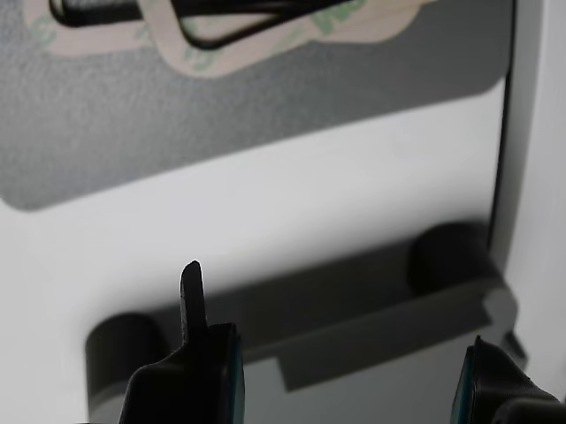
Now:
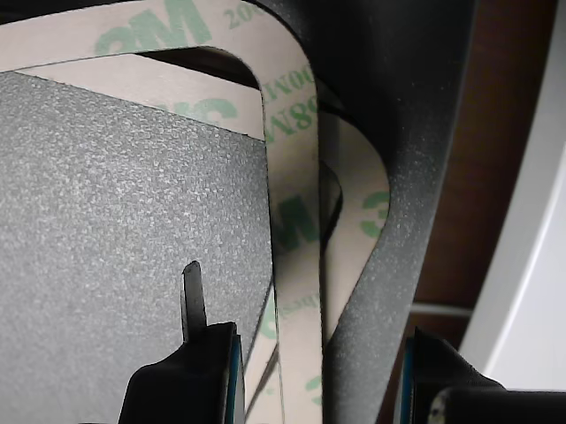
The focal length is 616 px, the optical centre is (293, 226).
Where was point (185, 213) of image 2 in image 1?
out of view
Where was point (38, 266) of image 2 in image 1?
out of view
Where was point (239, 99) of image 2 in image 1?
out of view
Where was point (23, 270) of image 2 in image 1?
out of view
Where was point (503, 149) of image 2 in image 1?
out of view
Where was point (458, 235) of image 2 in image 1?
out of view
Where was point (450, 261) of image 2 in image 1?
out of view
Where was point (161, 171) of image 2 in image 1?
out of view
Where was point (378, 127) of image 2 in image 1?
out of view
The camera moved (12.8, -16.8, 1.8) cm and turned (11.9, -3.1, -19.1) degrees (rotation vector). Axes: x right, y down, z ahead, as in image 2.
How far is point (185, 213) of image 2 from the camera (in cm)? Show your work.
In image 1: out of view, so can't triangulate
Estimated depth ~ 14.9 cm
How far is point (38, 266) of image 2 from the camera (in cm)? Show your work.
In image 1: out of view, so can't triangulate
Estimated depth ~ 15.6 cm
